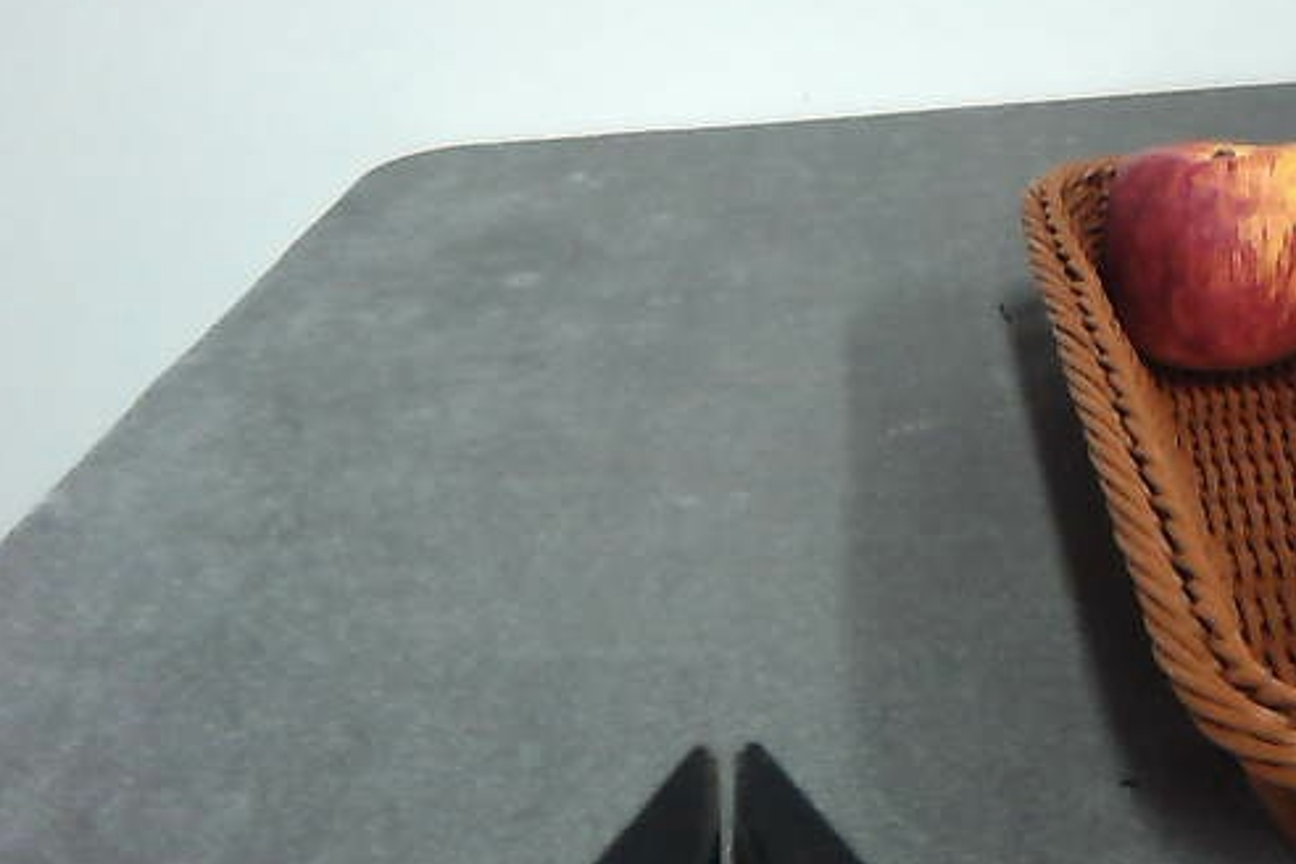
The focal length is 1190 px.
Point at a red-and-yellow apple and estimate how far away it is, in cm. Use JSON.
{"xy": [1220, 227], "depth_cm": 35.2}
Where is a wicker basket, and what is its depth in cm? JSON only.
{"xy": [1292, 504], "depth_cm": 32.9}
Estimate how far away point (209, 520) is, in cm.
39.6
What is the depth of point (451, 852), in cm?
26.8
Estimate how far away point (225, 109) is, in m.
0.723
